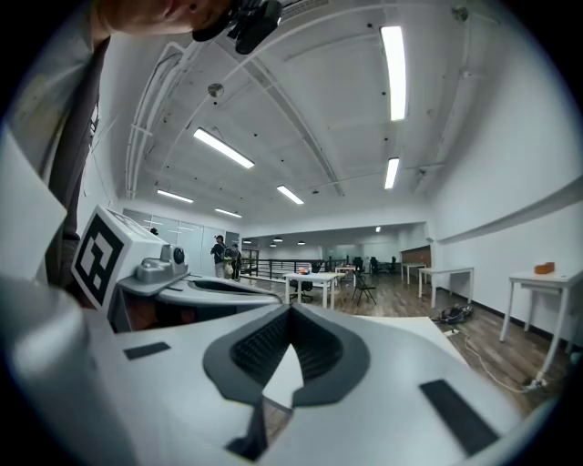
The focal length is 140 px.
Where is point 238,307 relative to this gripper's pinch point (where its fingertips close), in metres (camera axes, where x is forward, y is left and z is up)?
(-0.008, 0.037, -0.004)

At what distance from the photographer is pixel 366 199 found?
4184mm

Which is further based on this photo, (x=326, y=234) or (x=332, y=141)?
(x=326, y=234)

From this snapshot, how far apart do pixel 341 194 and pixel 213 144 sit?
13.129 ft

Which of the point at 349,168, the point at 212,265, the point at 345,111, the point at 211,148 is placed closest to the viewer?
the point at 345,111

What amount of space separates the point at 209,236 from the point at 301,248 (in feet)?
12.779

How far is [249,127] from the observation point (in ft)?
7.397

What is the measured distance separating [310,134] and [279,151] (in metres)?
0.975

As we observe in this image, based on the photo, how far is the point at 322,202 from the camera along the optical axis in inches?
193.40

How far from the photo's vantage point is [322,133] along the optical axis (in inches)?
90.69

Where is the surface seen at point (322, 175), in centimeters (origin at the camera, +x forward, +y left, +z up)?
(378.3, -87.6, 177.5)

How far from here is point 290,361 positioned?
317 mm

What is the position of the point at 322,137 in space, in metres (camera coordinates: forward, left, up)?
(2.417, -0.589, 1.990)

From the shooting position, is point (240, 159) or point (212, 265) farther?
point (212, 265)

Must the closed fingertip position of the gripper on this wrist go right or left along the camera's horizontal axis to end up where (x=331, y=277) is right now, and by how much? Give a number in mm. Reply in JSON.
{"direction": "right", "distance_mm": 694}

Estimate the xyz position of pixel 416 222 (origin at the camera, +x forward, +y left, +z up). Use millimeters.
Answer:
(3339, -3751, 406)

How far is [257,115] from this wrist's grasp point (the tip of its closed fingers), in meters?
2.987

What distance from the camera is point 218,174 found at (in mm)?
3731

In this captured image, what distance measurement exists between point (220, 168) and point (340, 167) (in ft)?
10.935

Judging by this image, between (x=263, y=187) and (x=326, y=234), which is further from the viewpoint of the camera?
(x=326, y=234)

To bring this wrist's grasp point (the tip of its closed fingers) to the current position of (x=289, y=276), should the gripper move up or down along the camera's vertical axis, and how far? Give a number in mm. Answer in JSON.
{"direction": "down", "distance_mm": 693}

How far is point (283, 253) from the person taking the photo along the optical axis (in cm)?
577.4

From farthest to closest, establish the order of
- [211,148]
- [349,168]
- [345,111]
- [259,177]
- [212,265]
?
1. [212,265]
2. [259,177]
3. [349,168]
4. [211,148]
5. [345,111]

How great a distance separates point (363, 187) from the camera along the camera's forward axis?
405.5 centimetres

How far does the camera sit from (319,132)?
2287 millimetres

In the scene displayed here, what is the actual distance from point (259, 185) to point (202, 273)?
4035 mm

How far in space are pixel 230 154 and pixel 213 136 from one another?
429 millimetres
